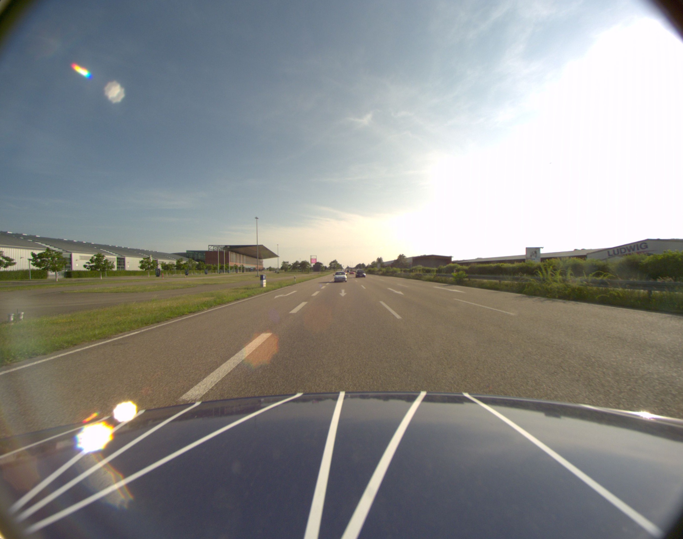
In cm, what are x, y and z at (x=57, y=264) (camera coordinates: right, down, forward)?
(-5023, -139, 4224)

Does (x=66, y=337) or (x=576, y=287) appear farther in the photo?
(x=576, y=287)

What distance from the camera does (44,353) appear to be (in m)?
5.05

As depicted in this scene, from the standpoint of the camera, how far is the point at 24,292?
25784mm

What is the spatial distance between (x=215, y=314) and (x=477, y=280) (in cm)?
1883

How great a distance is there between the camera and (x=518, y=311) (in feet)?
27.4

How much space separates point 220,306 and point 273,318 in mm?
4799

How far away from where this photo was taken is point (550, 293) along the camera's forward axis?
36.1 feet

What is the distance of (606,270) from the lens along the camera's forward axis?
2836 centimetres

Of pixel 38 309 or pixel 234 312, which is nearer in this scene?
pixel 234 312

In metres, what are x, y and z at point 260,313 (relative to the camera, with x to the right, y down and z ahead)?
(-3.30, 1.67, 9.61)

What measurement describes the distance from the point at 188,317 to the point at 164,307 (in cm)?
339

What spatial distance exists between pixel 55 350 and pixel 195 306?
23.8 feet

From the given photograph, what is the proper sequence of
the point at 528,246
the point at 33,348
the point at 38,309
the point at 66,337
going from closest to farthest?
the point at 33,348, the point at 66,337, the point at 38,309, the point at 528,246

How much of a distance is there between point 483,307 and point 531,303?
232 cm

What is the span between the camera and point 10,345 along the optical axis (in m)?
6.22

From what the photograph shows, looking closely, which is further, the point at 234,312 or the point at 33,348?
the point at 234,312

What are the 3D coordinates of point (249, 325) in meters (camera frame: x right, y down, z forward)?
(-2.94, 1.69, 7.56)

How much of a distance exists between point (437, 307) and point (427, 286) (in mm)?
10262

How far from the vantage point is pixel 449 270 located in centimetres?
7270

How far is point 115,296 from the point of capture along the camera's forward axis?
76.3 feet

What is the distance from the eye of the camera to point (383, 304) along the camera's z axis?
10979mm

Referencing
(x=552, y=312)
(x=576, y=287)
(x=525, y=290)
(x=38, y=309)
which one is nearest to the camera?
(x=552, y=312)
